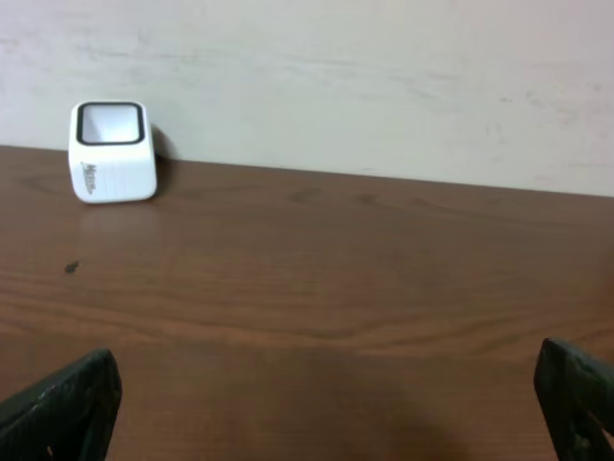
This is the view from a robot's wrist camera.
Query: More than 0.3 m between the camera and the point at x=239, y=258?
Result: Yes.
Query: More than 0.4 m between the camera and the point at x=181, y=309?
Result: No.
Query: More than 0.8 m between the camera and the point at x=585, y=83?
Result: No.
